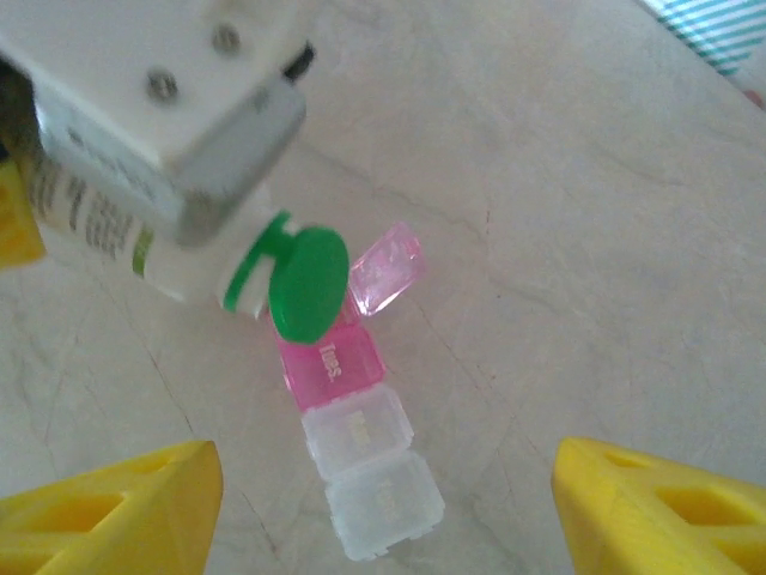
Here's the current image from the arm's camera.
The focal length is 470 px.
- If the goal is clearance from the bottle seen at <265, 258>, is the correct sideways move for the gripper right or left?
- Right.
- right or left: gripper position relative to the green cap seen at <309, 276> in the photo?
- Right.
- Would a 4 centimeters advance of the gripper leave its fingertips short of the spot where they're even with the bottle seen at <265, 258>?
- Yes.
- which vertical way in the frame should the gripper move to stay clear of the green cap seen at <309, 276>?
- Down.
